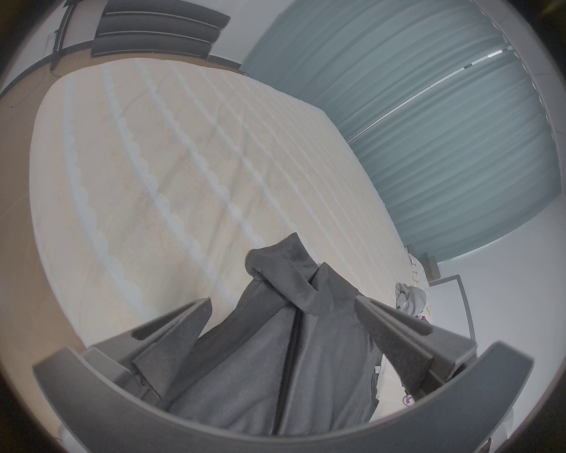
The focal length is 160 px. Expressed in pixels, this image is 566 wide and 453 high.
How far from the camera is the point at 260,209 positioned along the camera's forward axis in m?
0.228

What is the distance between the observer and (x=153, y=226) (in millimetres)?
128

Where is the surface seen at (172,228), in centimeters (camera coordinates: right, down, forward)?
(-11.4, 0.2, 14.1)

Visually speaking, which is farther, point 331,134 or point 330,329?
point 331,134

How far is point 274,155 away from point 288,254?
21.0 centimetres

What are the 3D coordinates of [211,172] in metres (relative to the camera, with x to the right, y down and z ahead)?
(-0.098, -0.074, 0.194)

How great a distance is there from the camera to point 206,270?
0.150 meters

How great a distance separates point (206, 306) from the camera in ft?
0.290

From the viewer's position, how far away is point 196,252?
0.149 meters

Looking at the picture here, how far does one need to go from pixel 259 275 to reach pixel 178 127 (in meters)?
0.243

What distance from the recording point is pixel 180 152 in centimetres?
17.2

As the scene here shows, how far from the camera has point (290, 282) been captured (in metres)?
0.204

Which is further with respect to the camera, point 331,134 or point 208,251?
point 331,134

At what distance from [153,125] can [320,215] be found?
0.344m

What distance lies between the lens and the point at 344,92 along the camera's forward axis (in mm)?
1078

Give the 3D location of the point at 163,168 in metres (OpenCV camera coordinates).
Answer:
(-0.143, -0.069, 0.152)

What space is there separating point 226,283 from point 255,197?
0.423ft

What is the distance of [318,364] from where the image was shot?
18.5 centimetres

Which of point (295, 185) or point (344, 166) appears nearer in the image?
point (295, 185)

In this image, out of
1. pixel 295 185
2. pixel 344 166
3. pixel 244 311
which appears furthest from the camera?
pixel 344 166

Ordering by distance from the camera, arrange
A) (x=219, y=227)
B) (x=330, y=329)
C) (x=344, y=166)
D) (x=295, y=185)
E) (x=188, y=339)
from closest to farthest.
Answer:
(x=188, y=339), (x=219, y=227), (x=330, y=329), (x=295, y=185), (x=344, y=166)

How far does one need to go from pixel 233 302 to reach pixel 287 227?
0.459ft

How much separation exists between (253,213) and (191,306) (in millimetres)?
155
